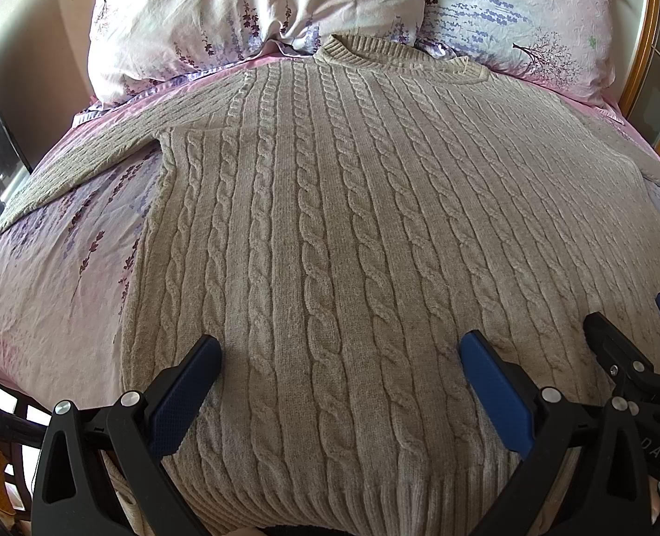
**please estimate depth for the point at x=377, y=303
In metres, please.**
0.120

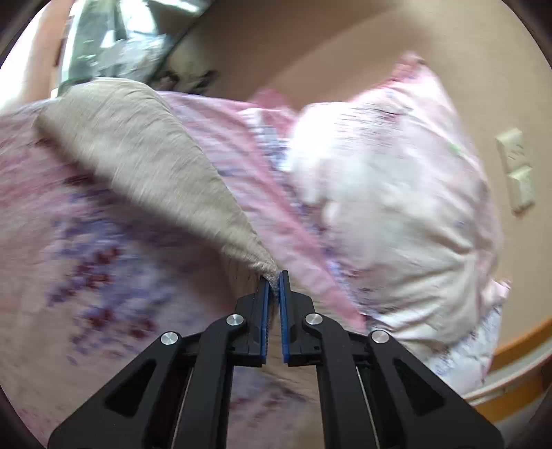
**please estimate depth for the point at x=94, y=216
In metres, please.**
0.102

